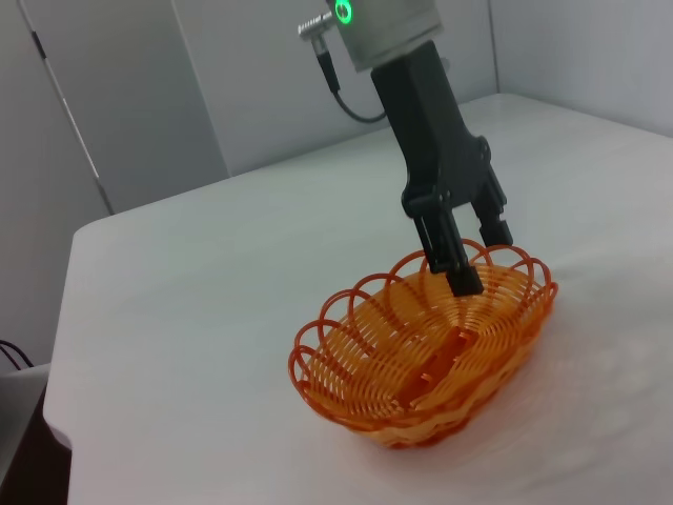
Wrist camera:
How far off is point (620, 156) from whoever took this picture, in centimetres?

approximately 60.1 centimetres

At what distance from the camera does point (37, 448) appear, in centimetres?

approximately 78.3 centimetres

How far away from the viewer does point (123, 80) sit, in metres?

approximately 1.081 metres

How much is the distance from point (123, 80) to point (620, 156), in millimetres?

approximately 817 millimetres

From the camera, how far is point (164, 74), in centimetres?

approximately 109.1 centimetres

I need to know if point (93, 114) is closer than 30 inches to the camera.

no

